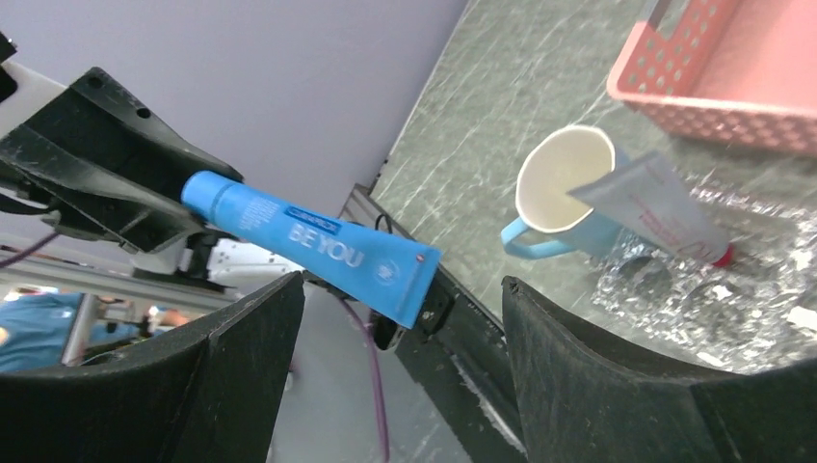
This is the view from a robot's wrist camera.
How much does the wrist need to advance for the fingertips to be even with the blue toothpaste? 5.5 cm along the approach axis.
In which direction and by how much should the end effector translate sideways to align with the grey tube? Probably 13.8 cm right.
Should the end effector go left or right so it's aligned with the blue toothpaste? Left, I think.
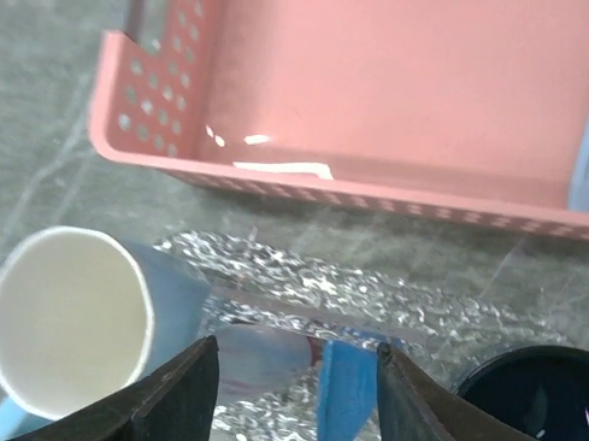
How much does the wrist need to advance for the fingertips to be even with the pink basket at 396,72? 21.8 cm along the approach axis.
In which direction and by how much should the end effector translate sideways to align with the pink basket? Probably 5.4 cm right.
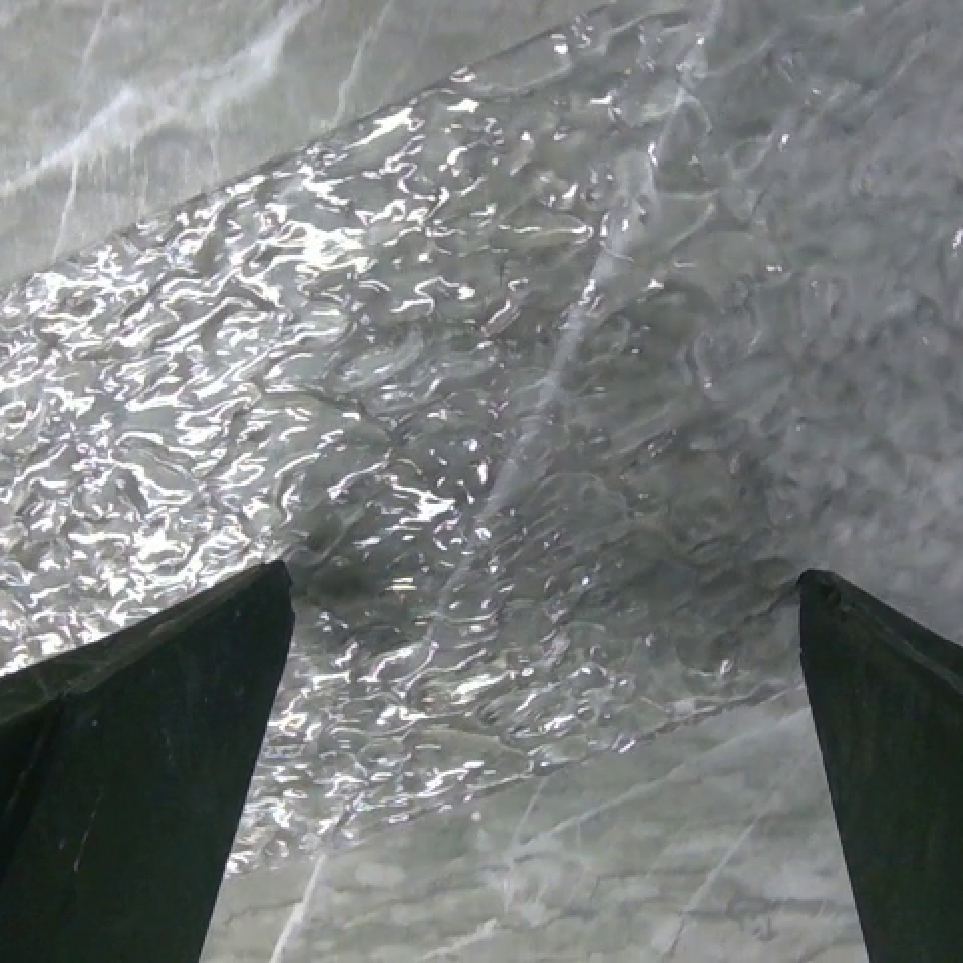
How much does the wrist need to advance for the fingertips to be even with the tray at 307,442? 1.7 cm along the approach axis.
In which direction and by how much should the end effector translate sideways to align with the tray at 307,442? Probably 3.9 cm left.
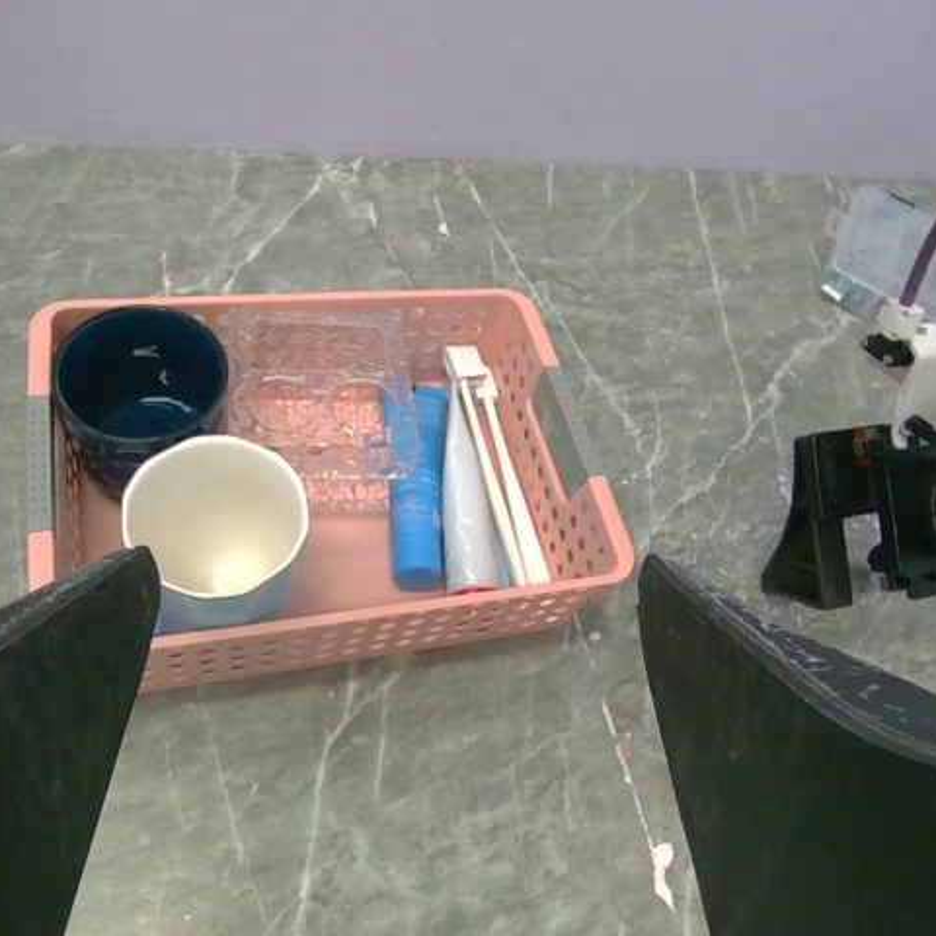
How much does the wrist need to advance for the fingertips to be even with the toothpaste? 23.3 cm along the approach axis.
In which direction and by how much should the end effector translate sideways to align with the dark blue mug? Probably 16.3 cm left.
